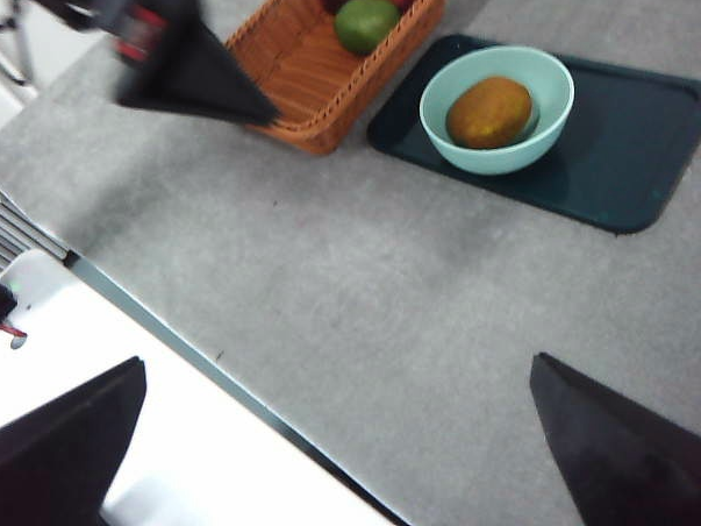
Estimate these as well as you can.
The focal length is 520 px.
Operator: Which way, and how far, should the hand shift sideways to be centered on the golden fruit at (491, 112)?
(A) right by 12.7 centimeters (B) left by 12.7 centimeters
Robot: (A) right by 12.7 centimeters
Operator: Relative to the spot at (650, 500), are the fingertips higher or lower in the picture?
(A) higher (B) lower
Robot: (A) higher
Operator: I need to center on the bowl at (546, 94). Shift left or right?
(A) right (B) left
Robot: (A) right
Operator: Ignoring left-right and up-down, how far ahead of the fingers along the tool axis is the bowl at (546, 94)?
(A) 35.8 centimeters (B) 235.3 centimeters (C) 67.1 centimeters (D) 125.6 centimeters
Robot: (A) 35.8 centimeters
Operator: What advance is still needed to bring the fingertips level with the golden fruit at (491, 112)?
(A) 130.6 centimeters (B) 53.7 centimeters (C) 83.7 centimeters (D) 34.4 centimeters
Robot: (D) 34.4 centimeters
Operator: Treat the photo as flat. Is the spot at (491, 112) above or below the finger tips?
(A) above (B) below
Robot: (A) above
